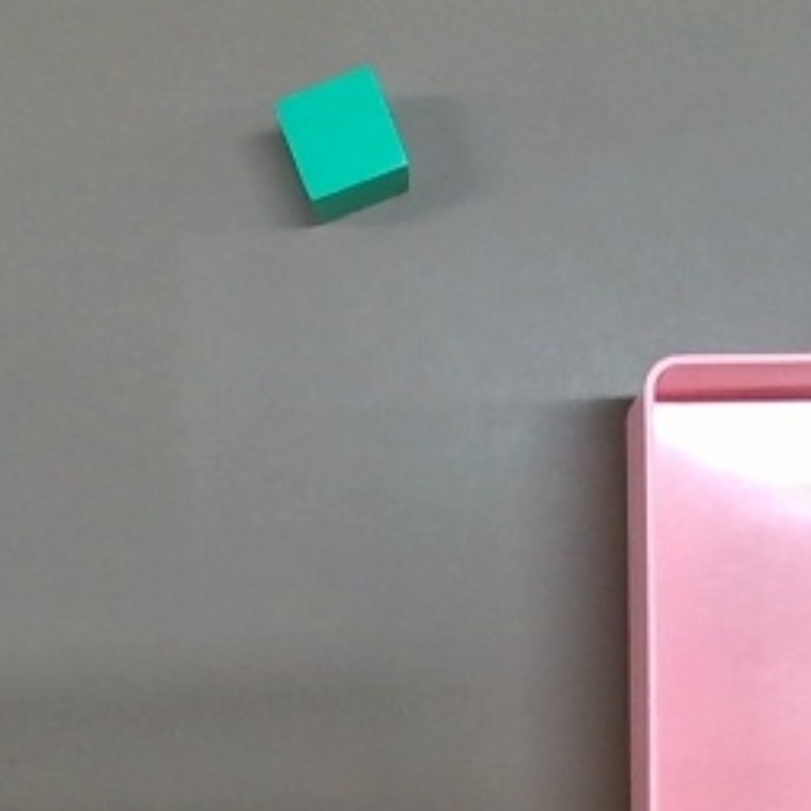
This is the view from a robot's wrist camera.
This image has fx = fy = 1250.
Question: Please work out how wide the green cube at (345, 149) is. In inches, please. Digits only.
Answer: 1.9

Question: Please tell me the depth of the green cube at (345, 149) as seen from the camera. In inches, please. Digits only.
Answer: 22.7

